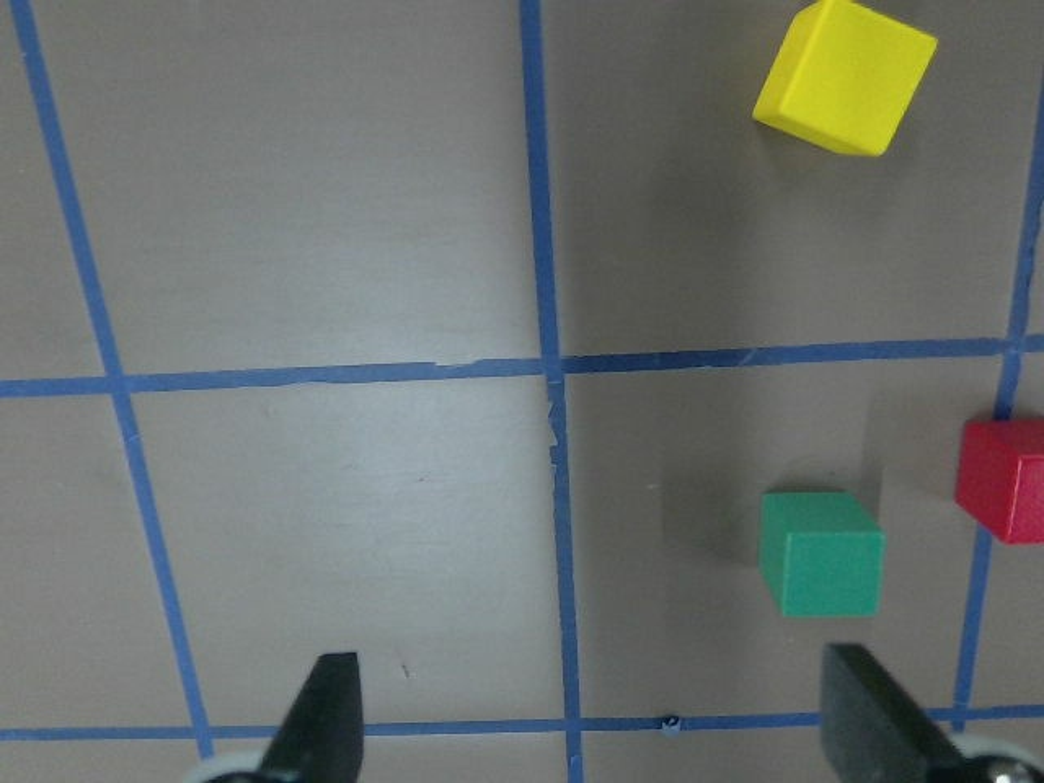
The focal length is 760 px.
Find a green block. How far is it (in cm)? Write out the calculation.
Pixel: (821, 558)
Edges: (759, 554), (883, 554)
Apparent size = 883 − 759 = 124 px
True size ≈ 6.4 cm
Distance from the camera = focal length × true size ÷ apparent size = 760 × 6.4 ÷ 124 = 39.2 cm
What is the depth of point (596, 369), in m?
0.407
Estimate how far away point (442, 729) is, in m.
0.485
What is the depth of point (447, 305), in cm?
39.8
